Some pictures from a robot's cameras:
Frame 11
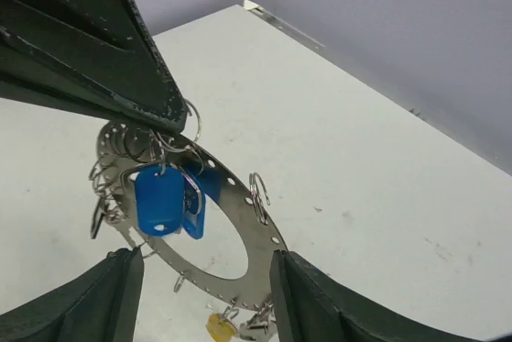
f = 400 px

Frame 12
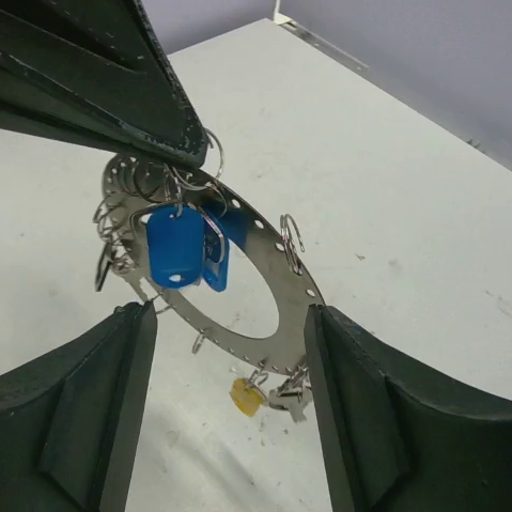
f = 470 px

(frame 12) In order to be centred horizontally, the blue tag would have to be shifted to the right.
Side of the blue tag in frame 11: left.
